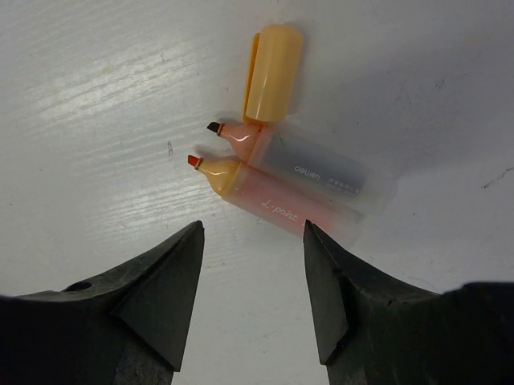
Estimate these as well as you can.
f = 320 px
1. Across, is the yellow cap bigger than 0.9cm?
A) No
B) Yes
B
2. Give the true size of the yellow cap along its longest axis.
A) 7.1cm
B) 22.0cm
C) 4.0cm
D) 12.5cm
C
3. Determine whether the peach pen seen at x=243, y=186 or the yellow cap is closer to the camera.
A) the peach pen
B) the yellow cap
B
